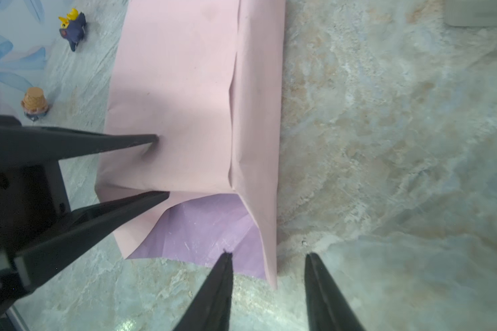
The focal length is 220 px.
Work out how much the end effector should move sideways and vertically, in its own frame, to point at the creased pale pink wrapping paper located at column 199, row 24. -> Move the gripper 5.9 cm to the left and 8.3 cm up.
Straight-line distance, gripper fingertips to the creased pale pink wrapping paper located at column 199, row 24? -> It measures 16.9 cm.
